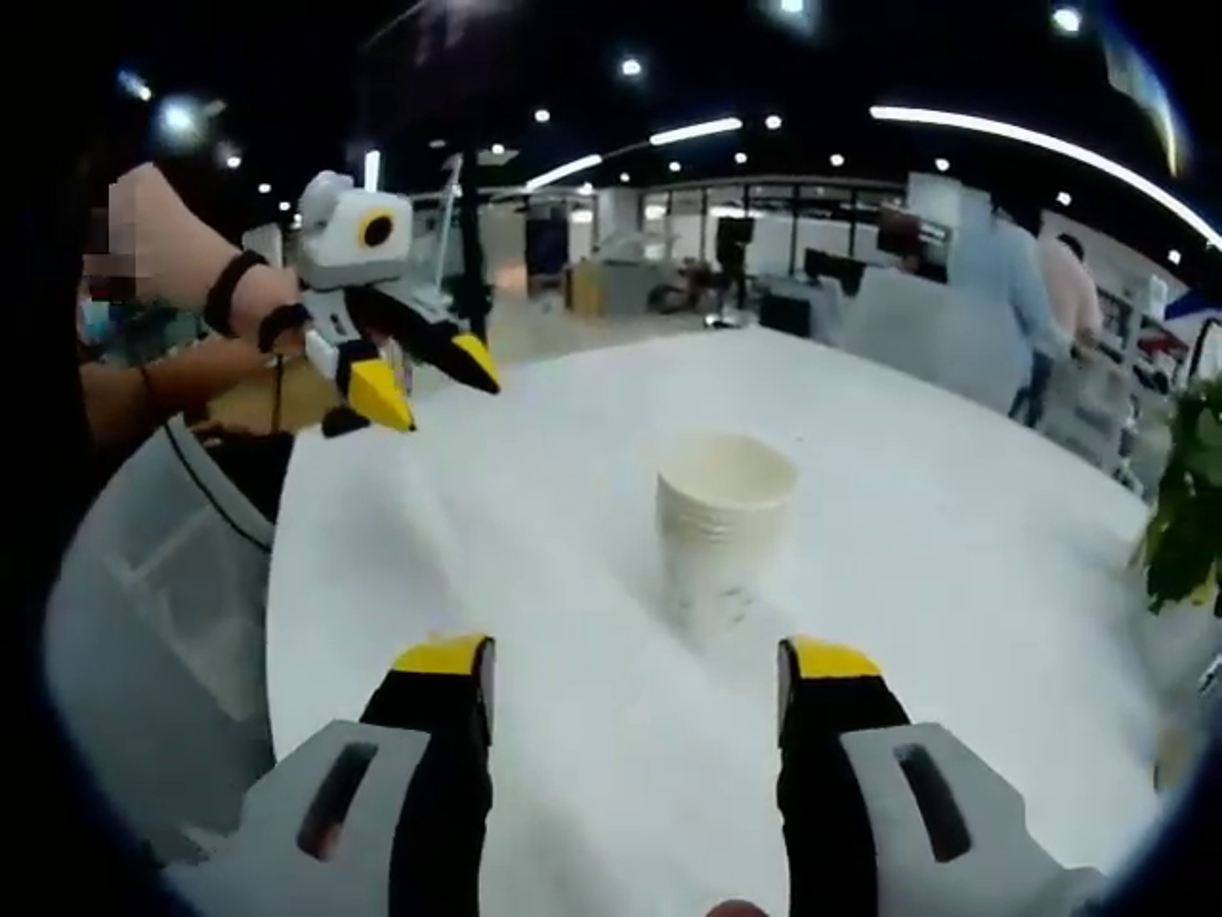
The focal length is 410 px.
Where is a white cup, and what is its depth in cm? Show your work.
Position in the image: (728, 486)
Edge pixels: (659, 533), (783, 533)
Apparent size = 783 - 659 = 124 px
Physical size: about 6.2 cm
Distance = focal length * physical size / apparent size = 410 * 6.2 / 124 = 20.5 cm
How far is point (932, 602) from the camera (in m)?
0.24
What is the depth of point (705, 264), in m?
5.05
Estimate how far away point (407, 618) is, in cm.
23.6
